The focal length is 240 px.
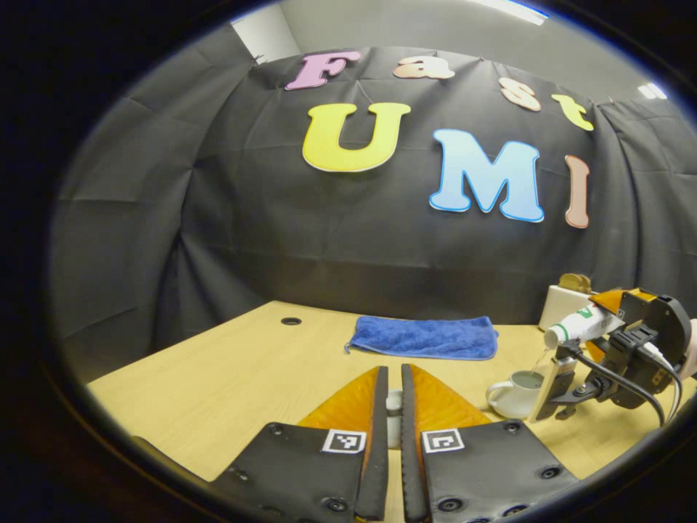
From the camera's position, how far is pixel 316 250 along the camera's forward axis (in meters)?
0.716

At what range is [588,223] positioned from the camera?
52.3 cm

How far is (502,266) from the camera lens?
0.618m

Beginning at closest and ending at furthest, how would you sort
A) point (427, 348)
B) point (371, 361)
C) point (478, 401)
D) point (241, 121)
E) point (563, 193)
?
1. point (478, 401)
2. point (371, 361)
3. point (427, 348)
4. point (563, 193)
5. point (241, 121)

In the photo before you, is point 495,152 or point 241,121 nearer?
point 495,152

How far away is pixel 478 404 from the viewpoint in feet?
0.861

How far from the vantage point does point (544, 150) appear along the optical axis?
53.9 cm

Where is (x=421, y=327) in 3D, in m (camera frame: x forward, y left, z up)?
(0.567, -0.184, -0.195)

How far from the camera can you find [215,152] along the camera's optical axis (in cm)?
68.0

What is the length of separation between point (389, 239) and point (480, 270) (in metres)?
0.303

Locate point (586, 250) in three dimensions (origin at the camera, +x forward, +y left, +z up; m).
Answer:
(0.532, -0.874, 0.055)

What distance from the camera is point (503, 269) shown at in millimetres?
619

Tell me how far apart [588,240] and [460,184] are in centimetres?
58.8

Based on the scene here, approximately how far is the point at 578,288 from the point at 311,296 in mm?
855

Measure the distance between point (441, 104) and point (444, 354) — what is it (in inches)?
35.78

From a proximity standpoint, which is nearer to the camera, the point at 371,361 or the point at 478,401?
the point at 478,401

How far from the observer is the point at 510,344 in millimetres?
485

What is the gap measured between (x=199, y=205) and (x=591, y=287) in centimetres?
152.1

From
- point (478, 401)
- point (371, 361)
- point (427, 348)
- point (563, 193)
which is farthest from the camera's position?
point (563, 193)

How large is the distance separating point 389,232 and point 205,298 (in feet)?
2.281

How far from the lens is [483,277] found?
63.7cm

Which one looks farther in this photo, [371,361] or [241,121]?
[241,121]

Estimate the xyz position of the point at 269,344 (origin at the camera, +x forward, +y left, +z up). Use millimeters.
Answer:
(466, 181, -201)
